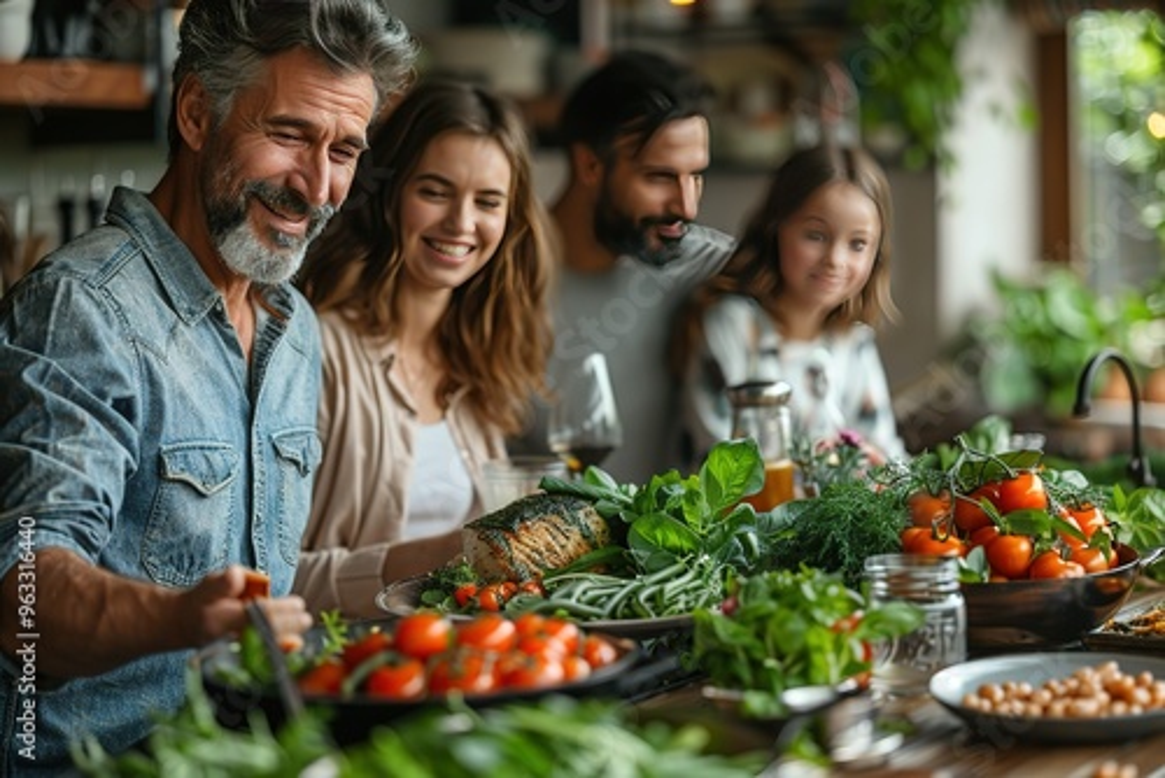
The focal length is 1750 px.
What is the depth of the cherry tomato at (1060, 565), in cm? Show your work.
Opposite edges: (1028, 572), (1085, 569)
Physical size ≈ 6.8 cm
Size in the image = √((1085 - 1028)² + (572 - 569)²) = 57 px
Depth = focal length · physical size / size in the image = 1750 · 6.8 / 57 = 208.8 cm
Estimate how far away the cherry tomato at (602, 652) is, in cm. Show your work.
Opposite edges: (582, 652), (617, 652)
Physical size ≈ 3.5 cm
Size in the image = 617 - 582 = 35 px
Depth = focal length · physical size / size in the image = 1750 · 3.5 / 35 = 175.0 cm
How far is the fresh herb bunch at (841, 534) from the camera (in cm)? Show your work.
Opposite edges: (762, 534), (900, 534)
Physical size ≈ 17.5 cm
Size in the image = 900 - 762 = 138 px
Depth = focal length · physical size / size in the image = 1750 · 17.5 / 138 = 221.9 cm
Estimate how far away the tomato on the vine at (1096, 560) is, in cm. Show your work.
Opposite edges: (1069, 557), (1117, 561)
Physical size ≈ 5.8 cm
Size in the image = √((1117 - 1069)² + (561 - 557)²) = 48 px
Depth = focal length · physical size / size in the image = 1750 · 5.8 / 48 = 211.5 cm
